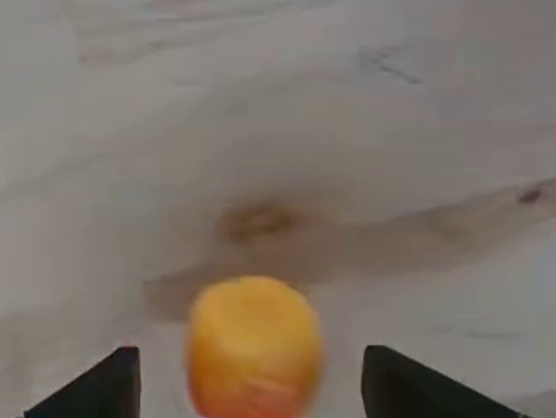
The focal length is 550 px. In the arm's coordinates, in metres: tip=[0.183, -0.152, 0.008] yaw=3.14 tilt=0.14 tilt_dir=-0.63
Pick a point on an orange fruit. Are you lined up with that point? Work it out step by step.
Orange fruit: pixel (254, 352)
Spot straight below the gripper: (249, 365)
Gap right in the image: about 0.001 m
Gap up in the image: about 0.007 m
Image right, in the arm's axes = (cos(yaw), sin(yaw)) = (cos(3.14), sin(3.14)) = (-1.000, 0.002)
Image up, in the arm's axes = (-sin(yaw), cos(yaw)) = (-0.002, -1.000)
Move = gap right * image right + gap up * image up = 0.001 * (-1.000, 0.002) + 0.007 * (-0.002, -1.000) = (-0.001, -0.007) m
New position = tip + move = (0.183, -0.152) + (-0.001, -0.007) = (0.182, -0.159) m
Length of the move = sqrt((-0.001)^2 + (-0.007)^2) = 0.007 m
Lined up (within 0.02 m)? 0.007 < 0.02, so yes
